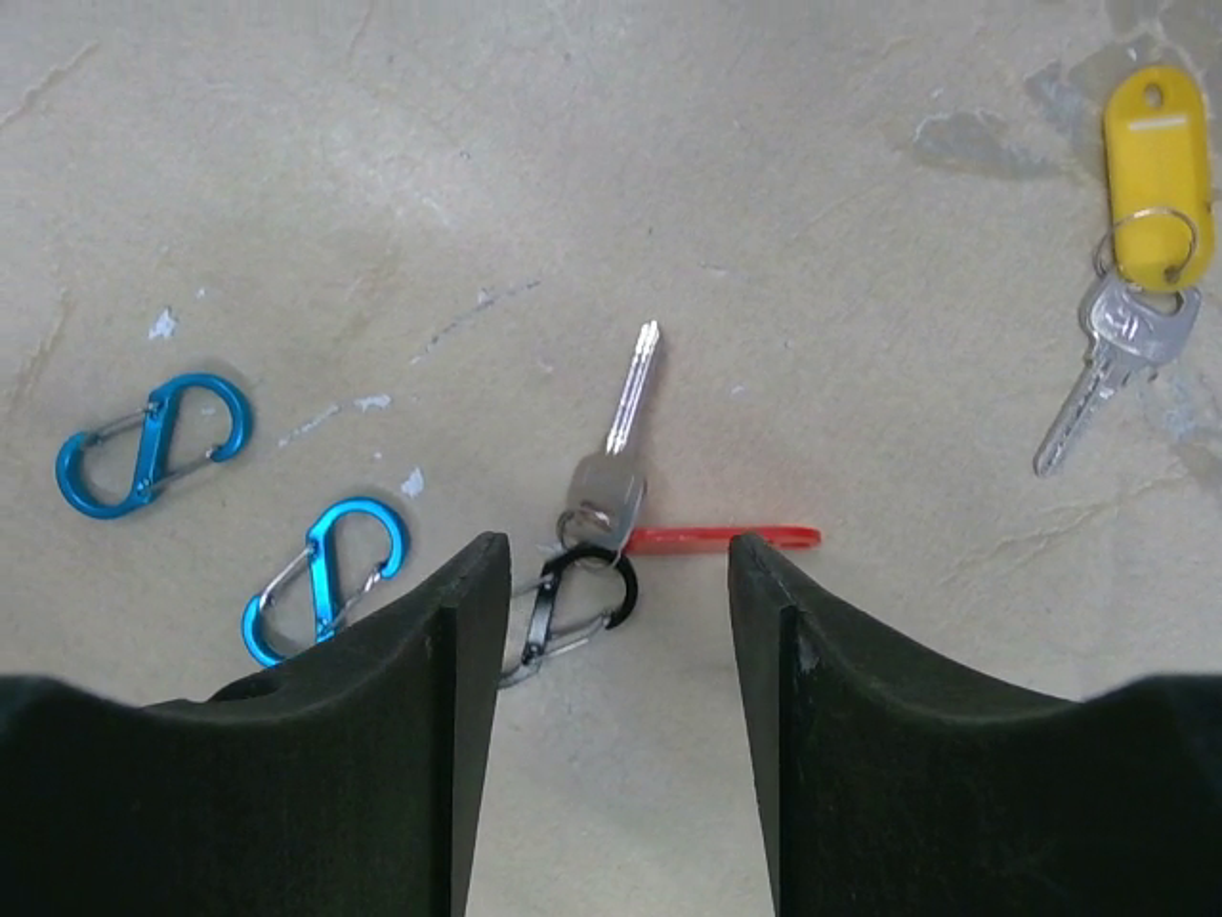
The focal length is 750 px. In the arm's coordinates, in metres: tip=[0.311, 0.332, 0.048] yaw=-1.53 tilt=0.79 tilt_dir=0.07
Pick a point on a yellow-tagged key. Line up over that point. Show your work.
Yellow-tagged key: at (1142, 134)
Spot straight below the gripper: (623, 521)
Gap right in the image ≈ 0.116 m
Gap up in the image ≈ 0.086 m
Image right, in the arm's axes = (cos(yaw), sin(yaw)) = (cos(-1.53), sin(-1.53)) = (0.041, -0.999)
Image up, in the arm's axes = (-sin(yaw), cos(yaw)) = (0.999, 0.041)
Move = gap right * image right + gap up * image up = 0.116 * (0.041, -0.999) + 0.086 * (0.999, 0.041) = (0.091, -0.112) m
New position = tip + move = (0.311, 0.332) + (0.091, -0.112) = (0.402, 0.220) m
Distance to move = sqrt(0.091^2 + (-0.112)^2) = 0.144 m
Lined up before the move (within 0.02 m)? 0.144 >= 0.02, so no
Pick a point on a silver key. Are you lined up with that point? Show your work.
Silver key: at (621, 449)
Spot straight below the gripper: (623, 521)
Gap right in the image ≈ 0.000 m
Gap up in the image ≈ 0.017 m
Image right, in the arm's axes = (cos(yaw), sin(yaw)) = (cos(-1.53), sin(-1.53)) = (0.041, -0.999)
Image up, in the arm's axes = (-sin(yaw), cos(yaw)) = (0.999, 0.041)
Move = gap right * image right + gap up * image up = 0.000 * (0.041, -0.999) + 0.017 * (0.999, 0.041) = (0.017, 0.001) m
New position = tip + move = (0.311, 0.332) + (0.017, 0.001) = (0.328, 0.333) m
Distance to move = sqrt(0.017^2 + 0.001^2) = 0.017 m
Lined up (within 0.02 m)? 0.017 < 0.02, so yes
